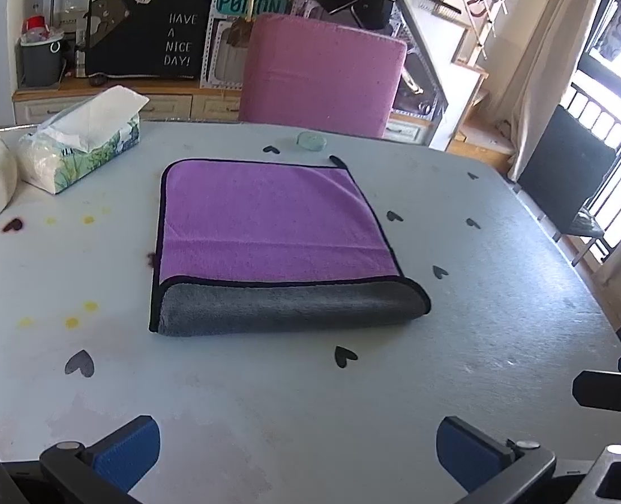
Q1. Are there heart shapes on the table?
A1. Yes, dark hearts.

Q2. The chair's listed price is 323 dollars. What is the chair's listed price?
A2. 323 dollars

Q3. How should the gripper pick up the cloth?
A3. Pinch the rolled edge gently between the jaws and lift slowly so the cloth doesn't drag.

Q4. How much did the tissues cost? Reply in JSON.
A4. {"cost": null, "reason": "can't tell from the photo"}

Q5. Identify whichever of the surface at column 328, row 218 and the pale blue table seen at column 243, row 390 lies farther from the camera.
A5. The farther one is the surface at column 328, row 218.

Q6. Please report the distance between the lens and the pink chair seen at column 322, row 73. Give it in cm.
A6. About 189.1 centimeters.

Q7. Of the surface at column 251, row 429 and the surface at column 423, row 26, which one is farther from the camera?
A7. That would be the surface at column 423, row 26.

